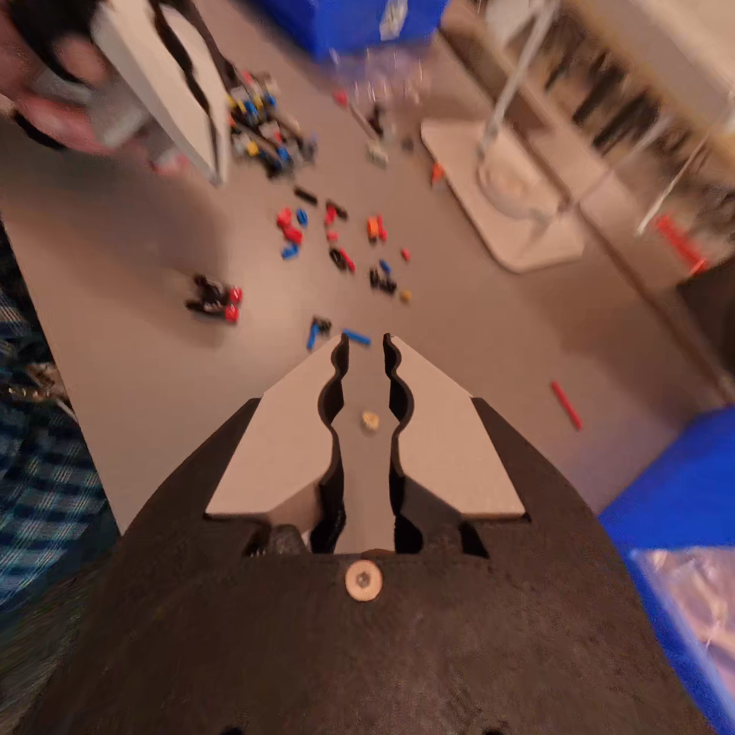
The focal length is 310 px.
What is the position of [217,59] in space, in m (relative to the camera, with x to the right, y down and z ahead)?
(-0.089, -0.183, 0.183)

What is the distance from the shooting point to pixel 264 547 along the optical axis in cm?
6.2

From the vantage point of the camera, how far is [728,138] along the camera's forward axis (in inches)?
8.85

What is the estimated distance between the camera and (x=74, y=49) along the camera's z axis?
0.14 meters

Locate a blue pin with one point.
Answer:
[356, 337]

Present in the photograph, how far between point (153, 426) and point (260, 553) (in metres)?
0.16

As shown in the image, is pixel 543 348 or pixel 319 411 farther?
pixel 543 348

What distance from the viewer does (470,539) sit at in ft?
0.20

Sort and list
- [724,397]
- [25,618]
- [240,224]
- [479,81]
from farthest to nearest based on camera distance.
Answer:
[25,618] → [479,81] → [724,397] → [240,224]

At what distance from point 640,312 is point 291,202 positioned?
1.457 feet

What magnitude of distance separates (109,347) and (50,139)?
153 mm

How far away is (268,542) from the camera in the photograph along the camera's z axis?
0.06 m

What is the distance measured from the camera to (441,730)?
36mm

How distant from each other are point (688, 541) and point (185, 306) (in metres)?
0.33

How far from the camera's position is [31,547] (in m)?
0.23

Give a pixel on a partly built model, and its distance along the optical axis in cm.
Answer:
(270, 127), 28.4 cm

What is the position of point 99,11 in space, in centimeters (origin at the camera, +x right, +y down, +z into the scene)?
(-10.7, -14.2, 12.3)

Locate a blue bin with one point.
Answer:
(676, 497)

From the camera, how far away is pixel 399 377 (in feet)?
0.34

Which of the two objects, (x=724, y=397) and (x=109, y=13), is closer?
(x=109, y=13)
